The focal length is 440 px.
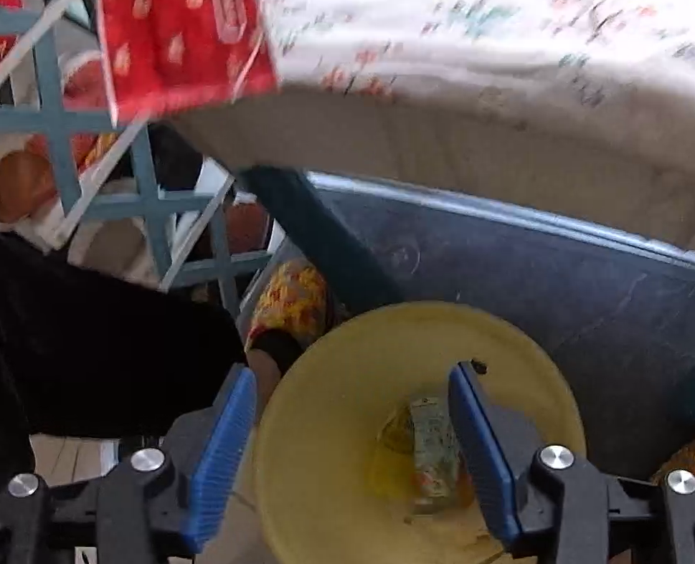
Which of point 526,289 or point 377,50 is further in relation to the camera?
point 526,289

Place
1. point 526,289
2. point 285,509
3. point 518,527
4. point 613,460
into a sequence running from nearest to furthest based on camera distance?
point 518,527
point 285,509
point 613,460
point 526,289

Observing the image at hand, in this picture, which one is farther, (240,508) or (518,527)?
(240,508)

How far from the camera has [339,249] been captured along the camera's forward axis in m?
0.442

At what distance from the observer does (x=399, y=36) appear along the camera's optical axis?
0.516 ft

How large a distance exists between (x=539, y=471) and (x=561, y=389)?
190mm

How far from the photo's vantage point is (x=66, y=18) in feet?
1.327

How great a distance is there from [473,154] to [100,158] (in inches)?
16.23

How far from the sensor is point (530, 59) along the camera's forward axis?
0.126m

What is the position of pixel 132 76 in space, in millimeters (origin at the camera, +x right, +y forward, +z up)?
(-76, 130, 71)

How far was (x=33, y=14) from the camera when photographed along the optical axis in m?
0.278

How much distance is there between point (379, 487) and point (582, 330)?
0.295 m

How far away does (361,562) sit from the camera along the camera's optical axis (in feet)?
0.983

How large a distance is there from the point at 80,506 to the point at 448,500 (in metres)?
0.404

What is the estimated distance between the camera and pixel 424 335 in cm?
32.2

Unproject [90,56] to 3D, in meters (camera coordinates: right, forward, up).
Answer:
(-0.313, 0.418, 0.269)

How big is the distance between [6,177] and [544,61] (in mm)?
559

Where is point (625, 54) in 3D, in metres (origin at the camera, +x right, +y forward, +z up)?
(0.093, 0.112, 0.075)

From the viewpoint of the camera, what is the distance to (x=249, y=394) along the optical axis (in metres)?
0.119

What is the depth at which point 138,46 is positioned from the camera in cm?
12.9

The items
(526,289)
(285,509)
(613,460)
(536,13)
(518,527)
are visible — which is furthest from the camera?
(526,289)

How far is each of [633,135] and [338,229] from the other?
0.333 m

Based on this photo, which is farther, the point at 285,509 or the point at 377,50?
the point at 285,509
